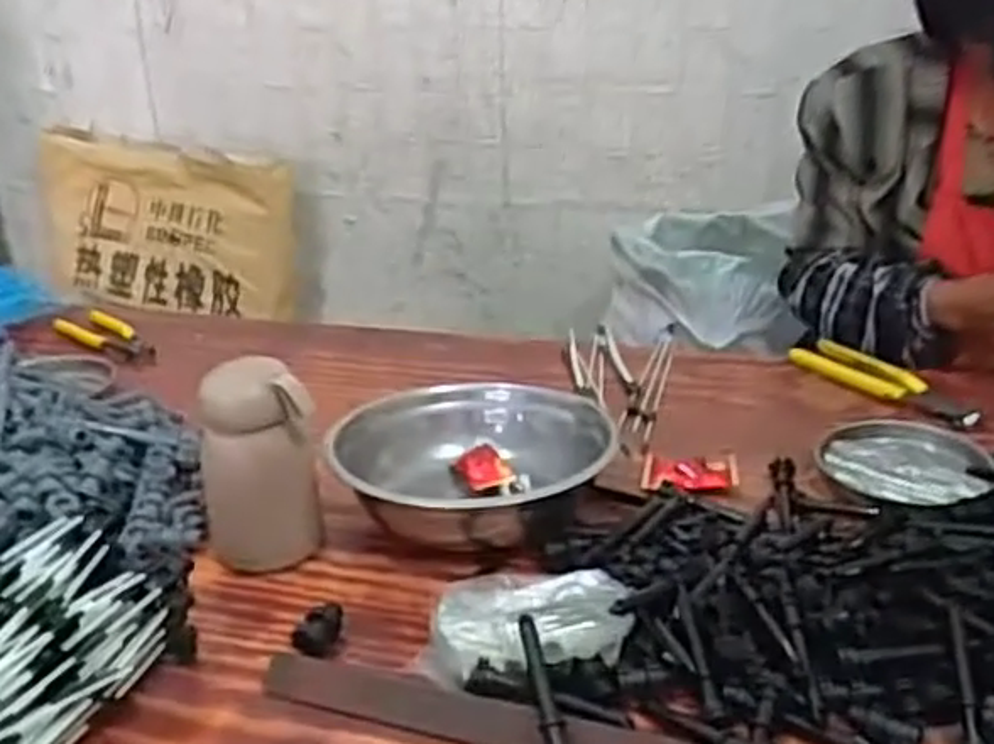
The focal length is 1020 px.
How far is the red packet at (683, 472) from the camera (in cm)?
81.9
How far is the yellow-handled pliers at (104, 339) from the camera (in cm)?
115.2
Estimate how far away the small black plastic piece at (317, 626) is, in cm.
65.2
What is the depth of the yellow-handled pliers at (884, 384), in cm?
97.5
